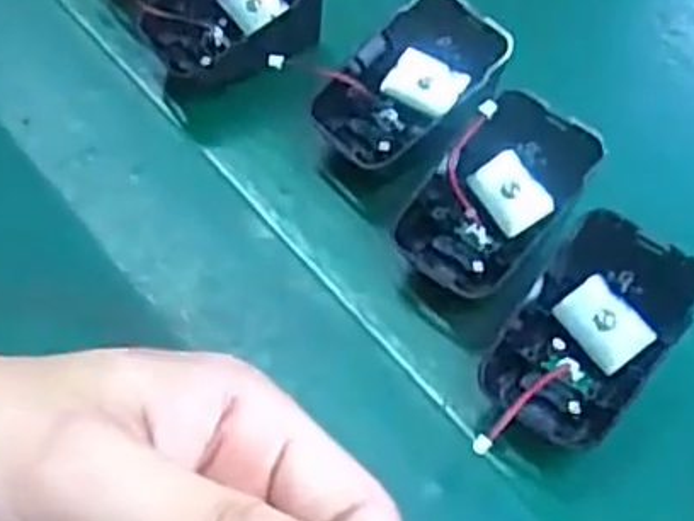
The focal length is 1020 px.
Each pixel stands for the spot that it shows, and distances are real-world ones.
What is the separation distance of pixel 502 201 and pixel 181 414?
0.581 feet

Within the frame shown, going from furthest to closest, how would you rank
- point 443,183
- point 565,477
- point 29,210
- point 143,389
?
point 29,210 → point 443,183 → point 565,477 → point 143,389

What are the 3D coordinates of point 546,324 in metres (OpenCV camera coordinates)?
(0.064, 0.020, 0.325)

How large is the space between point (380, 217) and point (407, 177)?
18mm

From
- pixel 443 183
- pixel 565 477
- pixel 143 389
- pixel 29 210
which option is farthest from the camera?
pixel 29 210

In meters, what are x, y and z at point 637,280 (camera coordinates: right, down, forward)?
(0.088, 0.006, 0.312)

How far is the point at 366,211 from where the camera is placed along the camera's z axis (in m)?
0.37

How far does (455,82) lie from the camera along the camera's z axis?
372 millimetres

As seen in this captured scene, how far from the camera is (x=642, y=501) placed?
1.027 feet

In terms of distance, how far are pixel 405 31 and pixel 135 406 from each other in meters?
0.22

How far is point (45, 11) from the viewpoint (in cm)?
43.3

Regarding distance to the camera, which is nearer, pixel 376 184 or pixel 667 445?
pixel 667 445

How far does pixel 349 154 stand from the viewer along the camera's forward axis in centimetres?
37.4

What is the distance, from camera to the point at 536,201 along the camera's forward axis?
0.35 meters

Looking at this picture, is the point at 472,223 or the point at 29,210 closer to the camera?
the point at 472,223

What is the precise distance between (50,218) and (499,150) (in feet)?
0.56

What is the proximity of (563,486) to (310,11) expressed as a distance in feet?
0.68

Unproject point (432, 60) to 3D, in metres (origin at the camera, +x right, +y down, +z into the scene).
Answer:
(0.031, -0.073, 0.373)

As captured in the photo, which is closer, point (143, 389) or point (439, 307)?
point (143, 389)

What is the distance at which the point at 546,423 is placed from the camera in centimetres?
31.3

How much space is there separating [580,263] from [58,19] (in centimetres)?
24.5

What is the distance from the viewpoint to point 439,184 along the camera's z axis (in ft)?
1.14

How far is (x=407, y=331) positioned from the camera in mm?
351
